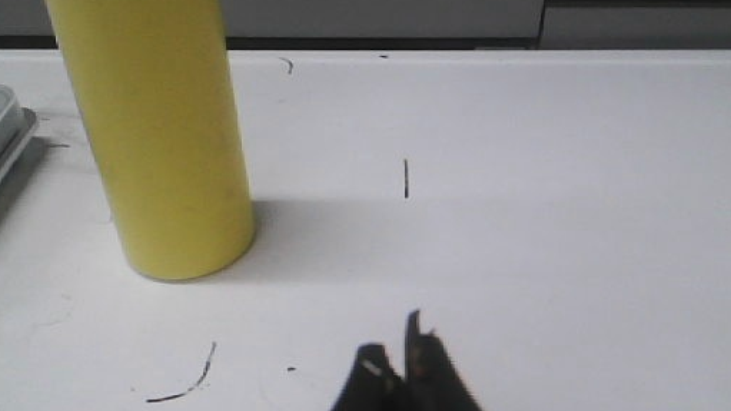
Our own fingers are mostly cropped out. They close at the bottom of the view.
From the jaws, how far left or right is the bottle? It's 3.7 in to the left.
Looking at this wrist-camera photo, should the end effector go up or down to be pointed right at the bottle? The gripper should go up.
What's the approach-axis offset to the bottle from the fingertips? Still 6.5 in.
